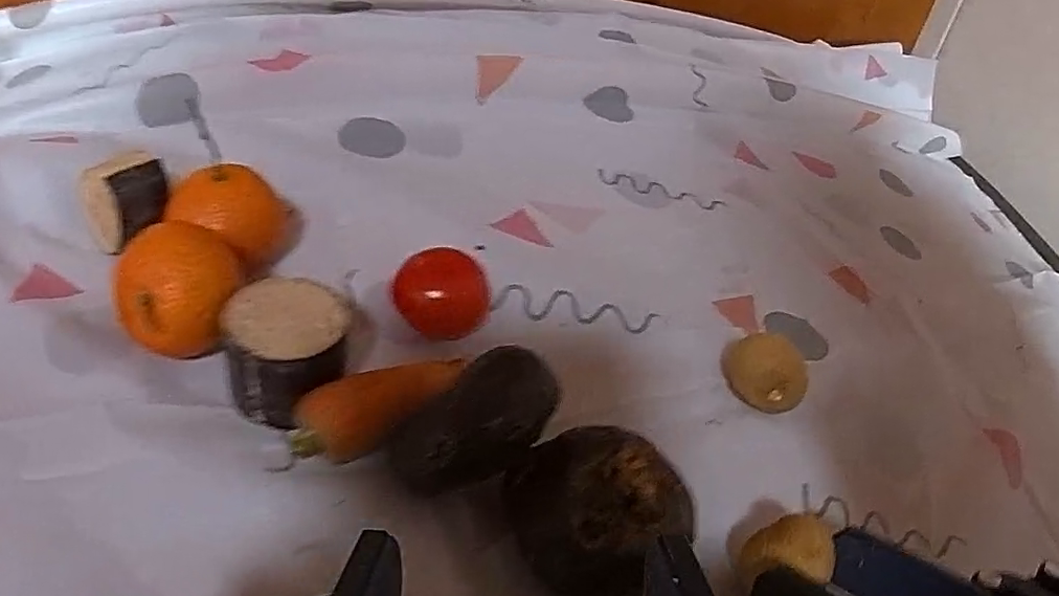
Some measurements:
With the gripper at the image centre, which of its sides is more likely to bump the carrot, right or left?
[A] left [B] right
A
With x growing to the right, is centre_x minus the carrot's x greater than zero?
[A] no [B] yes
B
